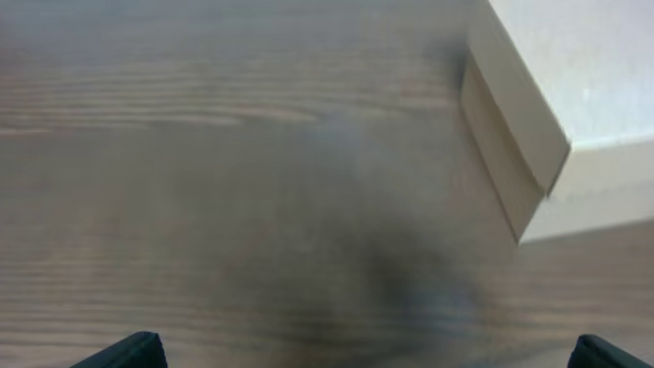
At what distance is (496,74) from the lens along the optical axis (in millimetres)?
256

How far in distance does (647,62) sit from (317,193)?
0.695 ft

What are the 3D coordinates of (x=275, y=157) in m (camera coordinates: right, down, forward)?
(-0.038, -0.020, 0.339)

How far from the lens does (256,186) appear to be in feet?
1.065

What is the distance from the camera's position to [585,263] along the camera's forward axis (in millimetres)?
263

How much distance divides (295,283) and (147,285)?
96 millimetres

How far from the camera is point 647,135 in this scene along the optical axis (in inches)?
7.69

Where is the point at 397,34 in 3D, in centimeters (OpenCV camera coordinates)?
(6.6, -13.9, 40.8)

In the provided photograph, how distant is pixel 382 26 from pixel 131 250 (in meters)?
0.291

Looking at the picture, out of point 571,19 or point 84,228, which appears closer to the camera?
point 571,19

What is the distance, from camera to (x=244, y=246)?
0.297 m

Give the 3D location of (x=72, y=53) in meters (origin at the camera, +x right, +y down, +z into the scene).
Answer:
(-0.239, -0.123, 0.436)

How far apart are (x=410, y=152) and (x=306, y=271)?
0.391ft

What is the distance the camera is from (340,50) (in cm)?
40.3

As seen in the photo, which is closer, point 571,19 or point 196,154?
point 571,19

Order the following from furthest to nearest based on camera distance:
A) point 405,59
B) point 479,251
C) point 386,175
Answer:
1. point 405,59
2. point 386,175
3. point 479,251

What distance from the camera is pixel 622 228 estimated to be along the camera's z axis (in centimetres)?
27.4

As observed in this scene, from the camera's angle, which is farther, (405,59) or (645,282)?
(405,59)

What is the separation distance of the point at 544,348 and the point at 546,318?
18 mm

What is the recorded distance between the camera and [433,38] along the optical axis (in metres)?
0.401

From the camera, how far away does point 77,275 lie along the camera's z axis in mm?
298

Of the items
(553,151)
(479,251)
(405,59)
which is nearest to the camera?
(553,151)

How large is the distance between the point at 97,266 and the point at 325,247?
0.152m
